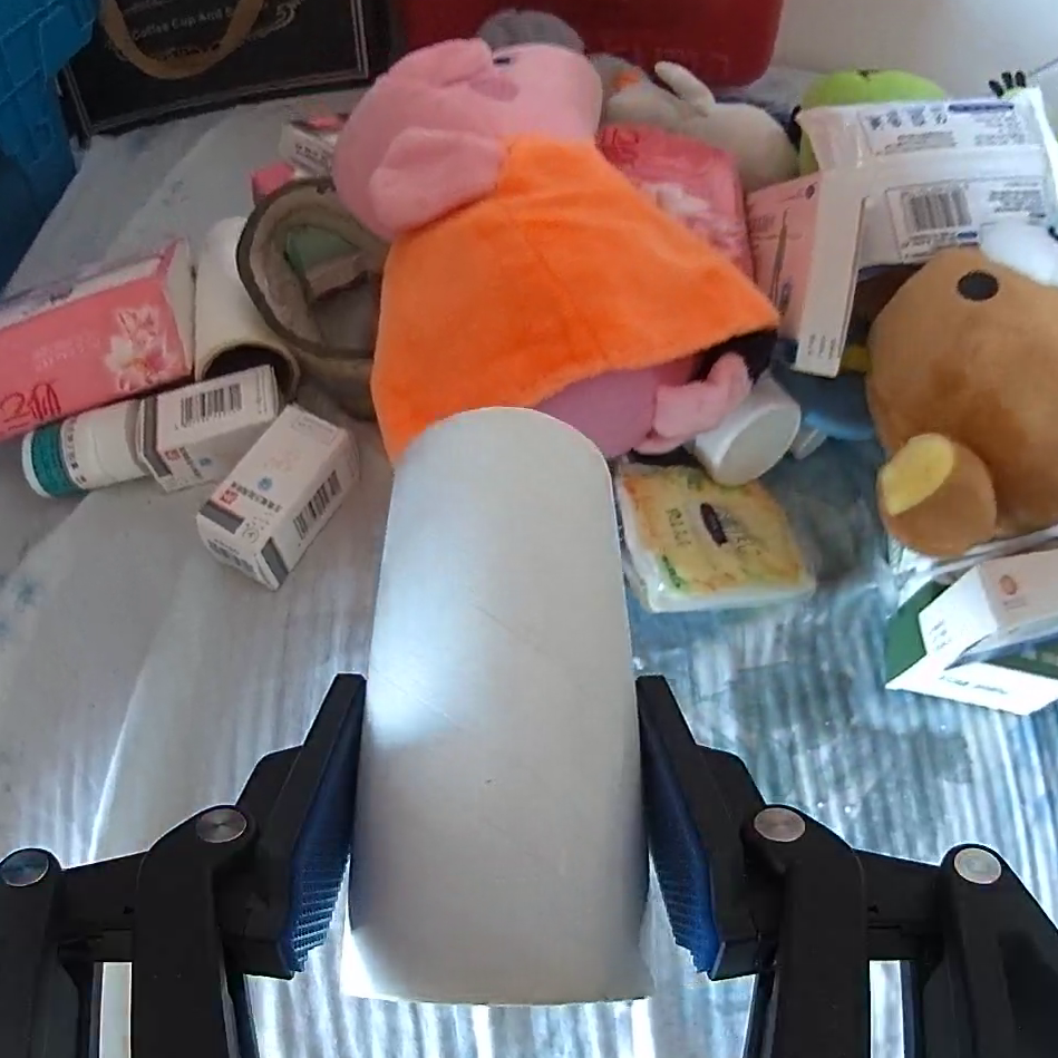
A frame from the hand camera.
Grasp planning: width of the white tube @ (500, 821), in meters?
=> 0.042m
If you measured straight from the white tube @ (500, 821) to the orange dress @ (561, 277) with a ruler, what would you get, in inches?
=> 5.8in
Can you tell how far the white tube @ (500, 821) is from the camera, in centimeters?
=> 8.5cm
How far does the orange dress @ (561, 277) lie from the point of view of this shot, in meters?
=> 0.184m
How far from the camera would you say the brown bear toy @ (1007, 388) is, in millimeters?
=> 162mm
